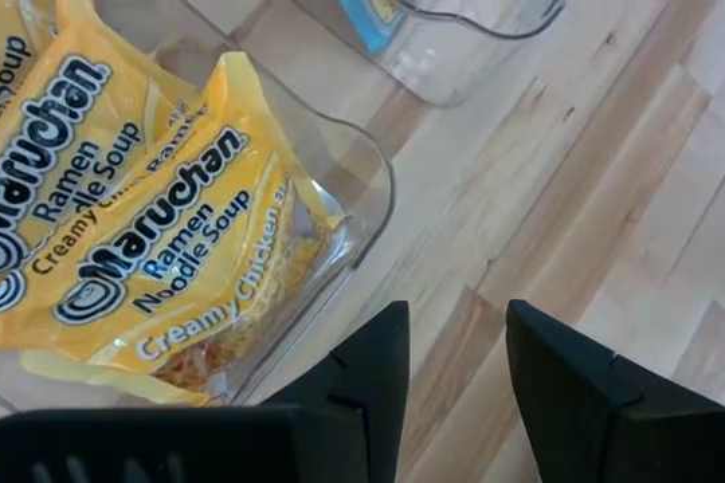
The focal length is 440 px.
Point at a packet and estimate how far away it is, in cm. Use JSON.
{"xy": [142, 299], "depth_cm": 16.6}
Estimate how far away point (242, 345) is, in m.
0.209
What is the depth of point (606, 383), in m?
0.065
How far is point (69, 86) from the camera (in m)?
0.177
